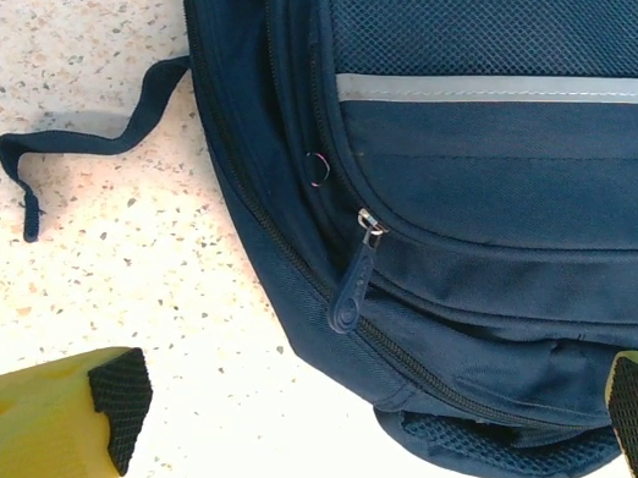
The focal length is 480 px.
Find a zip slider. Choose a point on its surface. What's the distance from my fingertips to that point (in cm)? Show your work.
Where the fingertips would meet: at (374, 374), depth ≈ 9.3 cm
Zip slider: at (347, 303), depth ≈ 15.6 cm
Ahead = object depth - fingertip depth = 15.6 - 9.3 = 6.3 cm
Right of the fingertips ≈ -0.8 cm
Down from the fingertips ≈ 0.0 cm
Straight-line distance = √(ahead² + right² + down²) = √(6.3² + (-0.8)² + 0.0²) = 6.4 cm
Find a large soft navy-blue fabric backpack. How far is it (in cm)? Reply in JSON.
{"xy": [480, 115], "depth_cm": 16.4}
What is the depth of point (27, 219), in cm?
20.1
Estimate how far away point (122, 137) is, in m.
0.201
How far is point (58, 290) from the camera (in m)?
0.204
